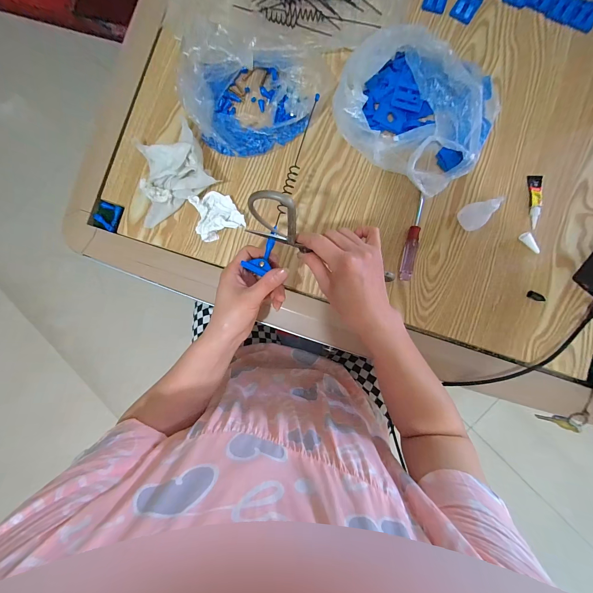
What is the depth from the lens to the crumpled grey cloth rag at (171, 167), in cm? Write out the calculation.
Edges: (144, 219), (215, 181)
Actual span parallel to the image plane ≈ 11.9 cm
Span in the image = √((215 − 144)² + (219 − 181)²) = 81 px
Focal length ≈ 280 px
Depth = focal length × actual span / span in the image = 280 × 11.9 / 81 = 41.1 cm
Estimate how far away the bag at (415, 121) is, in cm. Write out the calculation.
Edges: (347, 60), (479, 156)
Actual span parallel to the image plane ≈ 22.4 cm
Span in the image = √((479 − 347)² + (156 − 60)²) = 163 px
Depth = focal length × actual span / span in the image = 280 × 22.4 / 163 = 38.5 cm
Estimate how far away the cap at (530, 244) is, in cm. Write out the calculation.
Edges: (519, 235), (539, 252)
Actual span parallel to the image plane ≈ 3.8 cm
Span in the image = √((539 − 519)² + (252 − 235)²) = 26 px
Depth = focal length × actual span / span in the image = 280 × 3.8 / 26 = 40.9 cm
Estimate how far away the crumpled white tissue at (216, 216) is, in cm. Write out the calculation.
Edges: (195, 230), (243, 214)
Actual span parallel to the image plane ≈ 7.5 cm
Span in the image = √((243 − 195)² + (230 − 214)²) = 51 px
Depth = focal length × actual span / span in the image = 280 × 7.5 / 51 = 41.2 cm
